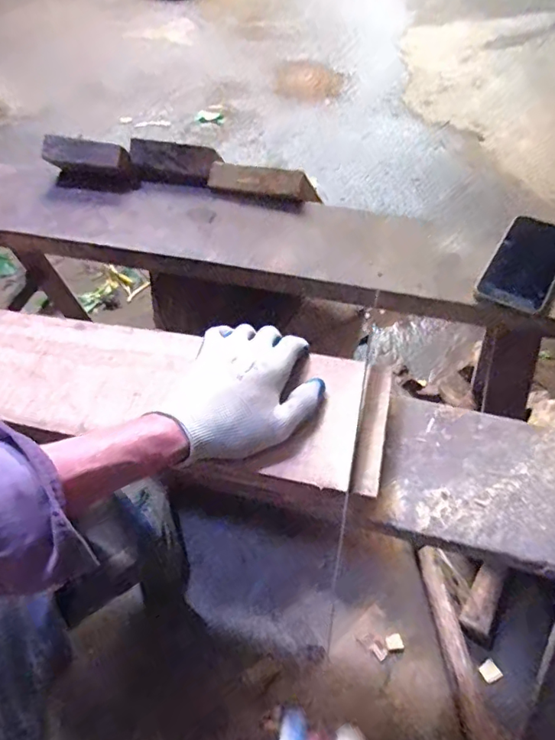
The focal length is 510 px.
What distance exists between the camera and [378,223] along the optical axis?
0.66 m

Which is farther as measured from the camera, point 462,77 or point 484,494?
point 462,77

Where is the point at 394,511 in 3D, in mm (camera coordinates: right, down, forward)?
(99, 120, 434)

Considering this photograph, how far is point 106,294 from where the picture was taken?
1296mm

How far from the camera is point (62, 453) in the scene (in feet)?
1.16

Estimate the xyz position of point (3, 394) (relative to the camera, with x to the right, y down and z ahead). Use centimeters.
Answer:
(-26.3, 2.4, 49.0)

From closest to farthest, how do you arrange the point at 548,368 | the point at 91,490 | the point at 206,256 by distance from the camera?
the point at 91,490 → the point at 206,256 → the point at 548,368

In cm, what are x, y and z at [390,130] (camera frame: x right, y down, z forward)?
(39.4, -83.8, 178.5)

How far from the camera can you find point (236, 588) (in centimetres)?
83.8

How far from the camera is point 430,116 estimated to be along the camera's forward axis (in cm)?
184.3

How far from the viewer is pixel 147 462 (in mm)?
374

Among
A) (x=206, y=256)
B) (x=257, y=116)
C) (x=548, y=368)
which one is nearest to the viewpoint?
(x=206, y=256)

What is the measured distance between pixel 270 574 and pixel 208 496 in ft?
0.54

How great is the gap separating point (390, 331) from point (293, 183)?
1.873 ft

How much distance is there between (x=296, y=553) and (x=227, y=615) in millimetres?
146

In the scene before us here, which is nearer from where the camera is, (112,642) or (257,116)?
(112,642)

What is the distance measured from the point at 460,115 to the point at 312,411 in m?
1.80

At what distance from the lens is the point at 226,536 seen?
2.859ft

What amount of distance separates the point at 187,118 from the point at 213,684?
182.1cm

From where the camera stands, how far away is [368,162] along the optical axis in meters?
1.67

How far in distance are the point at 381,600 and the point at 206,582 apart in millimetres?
286

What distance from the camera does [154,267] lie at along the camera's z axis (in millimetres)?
661
